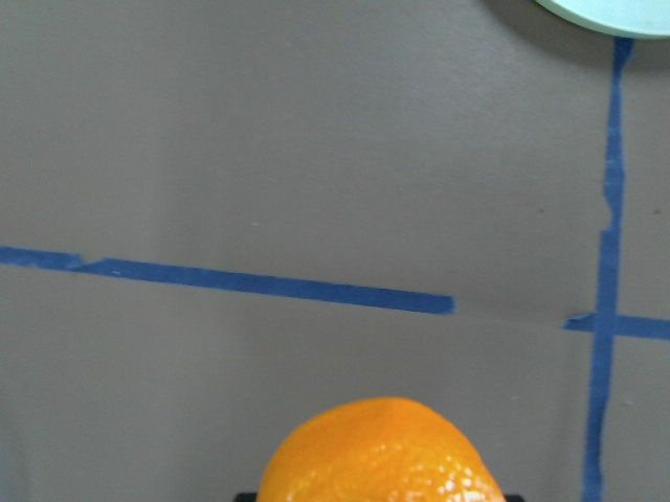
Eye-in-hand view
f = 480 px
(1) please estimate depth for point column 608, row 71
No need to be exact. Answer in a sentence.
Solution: That's 25cm.
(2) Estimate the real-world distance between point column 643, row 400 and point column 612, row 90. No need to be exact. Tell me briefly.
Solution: Roughly 15cm in a straight line.
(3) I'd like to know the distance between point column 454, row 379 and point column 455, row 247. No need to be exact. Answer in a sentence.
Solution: They're about 7cm apart.
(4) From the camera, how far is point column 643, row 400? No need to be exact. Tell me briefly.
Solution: 23cm or so.
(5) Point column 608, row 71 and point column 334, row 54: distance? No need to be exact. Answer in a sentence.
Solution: The distance is about 14cm.
